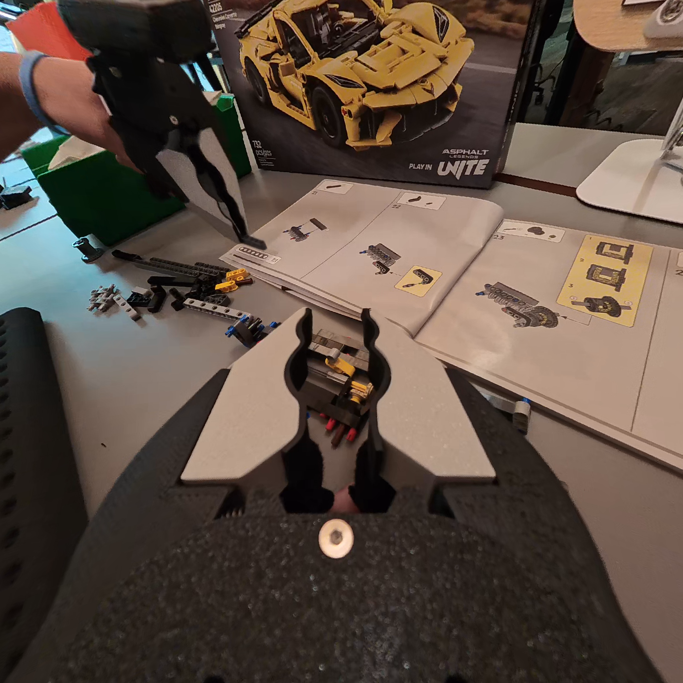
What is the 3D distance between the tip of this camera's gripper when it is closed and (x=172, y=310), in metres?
0.23

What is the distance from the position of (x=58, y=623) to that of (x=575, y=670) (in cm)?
7.4

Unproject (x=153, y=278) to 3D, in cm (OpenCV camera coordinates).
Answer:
(-22.0, -7.4, 33.4)

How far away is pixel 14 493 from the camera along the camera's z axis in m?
0.18

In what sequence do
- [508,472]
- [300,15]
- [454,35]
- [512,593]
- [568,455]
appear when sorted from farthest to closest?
[300,15], [454,35], [568,455], [508,472], [512,593]

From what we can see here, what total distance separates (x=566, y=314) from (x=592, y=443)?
0.10 metres

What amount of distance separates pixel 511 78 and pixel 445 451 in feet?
1.18

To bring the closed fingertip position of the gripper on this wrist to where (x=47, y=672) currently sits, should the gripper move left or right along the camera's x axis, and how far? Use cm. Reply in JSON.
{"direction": "left", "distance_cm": 4.0}

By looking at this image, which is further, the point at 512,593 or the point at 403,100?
the point at 403,100

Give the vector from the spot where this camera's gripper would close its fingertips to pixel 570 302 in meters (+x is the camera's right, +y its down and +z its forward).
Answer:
(0.175, -0.015, 0.066)

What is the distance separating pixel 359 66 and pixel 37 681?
1.486 feet

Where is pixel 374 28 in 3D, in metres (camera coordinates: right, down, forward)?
(0.033, -0.316, 0.289)

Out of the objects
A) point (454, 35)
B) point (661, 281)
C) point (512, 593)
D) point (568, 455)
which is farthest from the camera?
point (454, 35)

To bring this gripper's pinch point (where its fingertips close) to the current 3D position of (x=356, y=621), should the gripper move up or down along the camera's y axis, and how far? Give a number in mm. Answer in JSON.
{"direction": "down", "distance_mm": 55}

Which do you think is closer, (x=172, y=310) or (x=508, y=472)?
(x=508, y=472)

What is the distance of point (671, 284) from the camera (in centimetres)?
21.2

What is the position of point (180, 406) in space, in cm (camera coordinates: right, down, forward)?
(-12.7, 5.1, 22.6)

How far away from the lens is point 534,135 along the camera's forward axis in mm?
406

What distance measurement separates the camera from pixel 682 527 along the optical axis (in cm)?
13.4

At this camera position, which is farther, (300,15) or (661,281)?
(300,15)

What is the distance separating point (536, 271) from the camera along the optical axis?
242 millimetres

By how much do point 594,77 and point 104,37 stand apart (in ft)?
8.13

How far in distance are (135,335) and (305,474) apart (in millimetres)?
233

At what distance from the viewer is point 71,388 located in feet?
0.84

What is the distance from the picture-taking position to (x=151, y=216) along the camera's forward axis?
1.427 ft

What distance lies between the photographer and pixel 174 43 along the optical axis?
0.17 m

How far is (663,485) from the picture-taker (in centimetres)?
14.5
